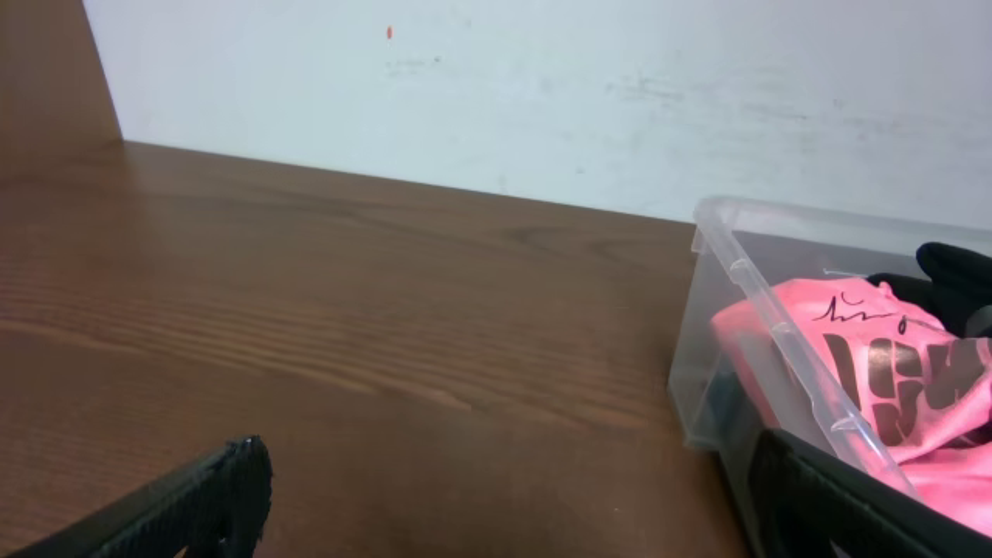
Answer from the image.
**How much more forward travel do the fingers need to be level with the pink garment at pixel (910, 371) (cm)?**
10.0 cm

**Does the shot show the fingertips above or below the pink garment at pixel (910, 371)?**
below

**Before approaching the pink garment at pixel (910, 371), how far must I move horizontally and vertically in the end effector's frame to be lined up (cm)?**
17.2 cm to the right / 5.4 cm down

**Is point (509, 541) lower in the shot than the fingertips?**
yes

